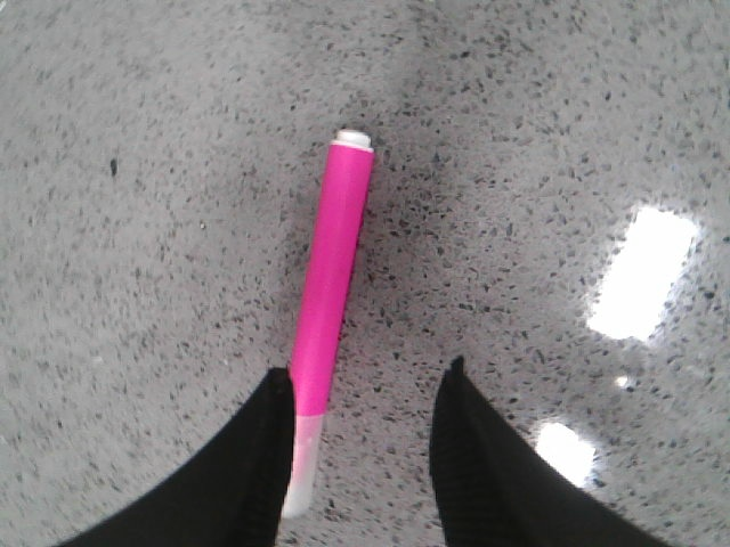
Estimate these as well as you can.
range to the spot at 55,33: 23.5 cm
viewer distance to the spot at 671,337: 17.7 cm
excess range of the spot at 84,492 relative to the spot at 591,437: 5.2 cm
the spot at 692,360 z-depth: 17.5 cm
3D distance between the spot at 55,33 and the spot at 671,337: 25.9 cm
